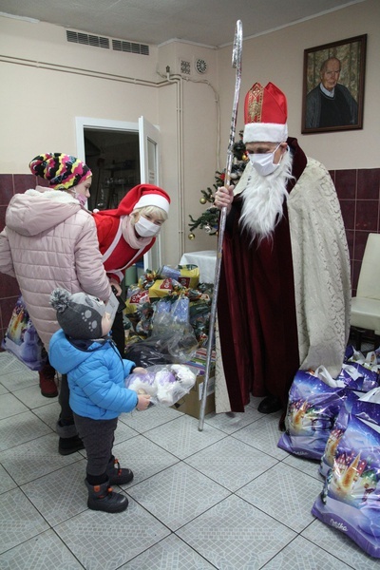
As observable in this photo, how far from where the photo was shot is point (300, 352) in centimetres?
228

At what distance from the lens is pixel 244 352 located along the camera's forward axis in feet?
8.20

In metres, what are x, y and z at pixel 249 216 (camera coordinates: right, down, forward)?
(0.31, -0.36, 2.32)

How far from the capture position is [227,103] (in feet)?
14.5

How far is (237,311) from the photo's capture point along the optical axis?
243 cm

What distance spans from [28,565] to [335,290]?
1745 millimetres

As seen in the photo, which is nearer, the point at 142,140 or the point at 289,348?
the point at 289,348

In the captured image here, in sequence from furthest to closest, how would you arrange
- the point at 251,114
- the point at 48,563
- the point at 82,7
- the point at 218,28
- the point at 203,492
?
the point at 218,28
the point at 82,7
the point at 251,114
the point at 203,492
the point at 48,563

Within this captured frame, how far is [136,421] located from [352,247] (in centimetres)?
227

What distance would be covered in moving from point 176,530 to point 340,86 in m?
3.31

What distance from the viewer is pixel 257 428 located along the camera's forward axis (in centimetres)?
239

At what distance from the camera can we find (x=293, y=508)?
1.77m

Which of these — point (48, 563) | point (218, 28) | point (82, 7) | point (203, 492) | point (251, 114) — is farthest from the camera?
point (218, 28)

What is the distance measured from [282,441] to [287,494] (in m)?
0.35

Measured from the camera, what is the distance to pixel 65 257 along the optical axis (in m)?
1.85

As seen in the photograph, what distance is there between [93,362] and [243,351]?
3.78 feet

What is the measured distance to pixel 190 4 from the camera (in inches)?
129

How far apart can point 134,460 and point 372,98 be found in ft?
10.00

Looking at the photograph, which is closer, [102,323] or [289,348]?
[102,323]

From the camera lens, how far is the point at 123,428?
2396 millimetres

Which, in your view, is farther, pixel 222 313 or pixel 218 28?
pixel 218 28

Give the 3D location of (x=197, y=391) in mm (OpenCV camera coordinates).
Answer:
(40, 598, 2480)

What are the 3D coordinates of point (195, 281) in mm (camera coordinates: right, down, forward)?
(41, -26, 3508)
